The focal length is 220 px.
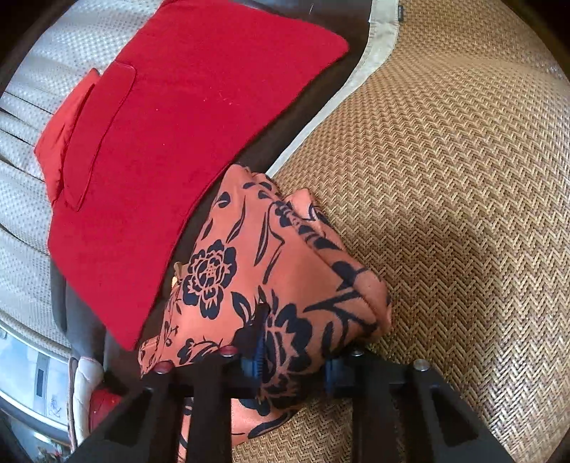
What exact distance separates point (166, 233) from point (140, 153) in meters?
0.15

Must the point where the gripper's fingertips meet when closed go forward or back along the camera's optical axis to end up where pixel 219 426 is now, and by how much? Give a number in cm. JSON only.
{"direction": "back", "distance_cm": 8.2}

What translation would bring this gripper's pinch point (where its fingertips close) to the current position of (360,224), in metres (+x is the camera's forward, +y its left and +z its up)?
(0.039, -0.057, 0.057)

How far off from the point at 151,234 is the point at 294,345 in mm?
332

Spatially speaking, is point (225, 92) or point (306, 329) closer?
point (306, 329)

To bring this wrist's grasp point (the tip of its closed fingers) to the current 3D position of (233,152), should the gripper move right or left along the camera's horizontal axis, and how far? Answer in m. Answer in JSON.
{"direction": "left", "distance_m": 0.074}

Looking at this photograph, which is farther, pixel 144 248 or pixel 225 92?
pixel 144 248

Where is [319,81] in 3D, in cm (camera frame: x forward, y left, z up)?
(23.9, -4.4, 23.7)

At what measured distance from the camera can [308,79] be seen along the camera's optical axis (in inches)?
9.40

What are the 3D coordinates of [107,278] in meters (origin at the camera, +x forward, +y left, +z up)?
(0.353, 0.383, -0.058)

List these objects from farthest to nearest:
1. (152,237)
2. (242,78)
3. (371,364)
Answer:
(152,237) > (242,78) > (371,364)

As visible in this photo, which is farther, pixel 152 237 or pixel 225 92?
pixel 152 237

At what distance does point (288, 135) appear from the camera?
0.895ft

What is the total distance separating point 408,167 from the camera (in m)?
0.15

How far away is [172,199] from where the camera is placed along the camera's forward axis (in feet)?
0.98

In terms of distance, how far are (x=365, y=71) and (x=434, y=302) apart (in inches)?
12.74

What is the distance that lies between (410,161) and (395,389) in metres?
0.17

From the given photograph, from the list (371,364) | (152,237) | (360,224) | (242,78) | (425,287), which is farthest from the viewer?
(152,237)

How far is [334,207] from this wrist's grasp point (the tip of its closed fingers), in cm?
10.8

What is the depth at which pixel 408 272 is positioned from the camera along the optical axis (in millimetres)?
128

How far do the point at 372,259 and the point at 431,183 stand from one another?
0.07 meters

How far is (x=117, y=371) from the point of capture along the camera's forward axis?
442 millimetres

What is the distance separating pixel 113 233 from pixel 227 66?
353 mm

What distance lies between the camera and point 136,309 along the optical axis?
0.37 m

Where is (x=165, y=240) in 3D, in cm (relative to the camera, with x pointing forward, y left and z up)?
(31.9, 19.8, 1.7)

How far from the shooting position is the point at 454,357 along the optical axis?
0.09m

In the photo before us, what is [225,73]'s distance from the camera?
23.7 centimetres
